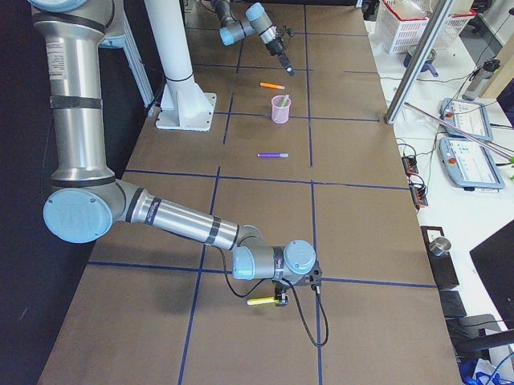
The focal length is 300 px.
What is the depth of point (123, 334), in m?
0.908
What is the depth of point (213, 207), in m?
1.167
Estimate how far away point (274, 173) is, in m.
1.264
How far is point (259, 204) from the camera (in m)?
1.177
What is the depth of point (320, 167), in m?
1.286
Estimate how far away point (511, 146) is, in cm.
150.4
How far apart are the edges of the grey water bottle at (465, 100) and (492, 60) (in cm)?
22.5
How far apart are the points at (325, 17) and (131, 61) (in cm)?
144.2
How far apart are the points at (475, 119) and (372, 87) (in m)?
0.768
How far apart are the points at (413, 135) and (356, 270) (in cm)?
90.0
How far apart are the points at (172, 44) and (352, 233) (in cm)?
99.4
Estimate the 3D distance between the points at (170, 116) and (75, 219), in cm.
96.7
